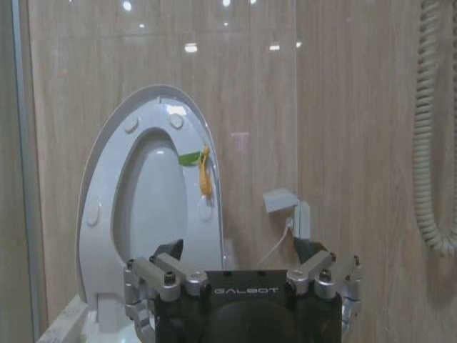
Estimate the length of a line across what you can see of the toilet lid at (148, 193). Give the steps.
Real size ≈ 37.9 cm
Edge pixels: (79, 196), (220, 190)
Size in the image = √((220 − 79)² + (196 − 190)²) = 141 px
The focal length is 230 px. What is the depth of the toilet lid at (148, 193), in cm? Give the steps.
Depth = focal length × real size / size in the image = 230 × 37.9 / 141 = 61.8 cm
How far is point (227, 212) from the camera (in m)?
0.962
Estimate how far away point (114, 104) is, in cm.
93.5
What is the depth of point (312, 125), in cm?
77.5
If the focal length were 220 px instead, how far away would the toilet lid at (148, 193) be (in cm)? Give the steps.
Depth = focal length × real size / size in the image = 220 × 37.9 / 141 = 59.1 cm
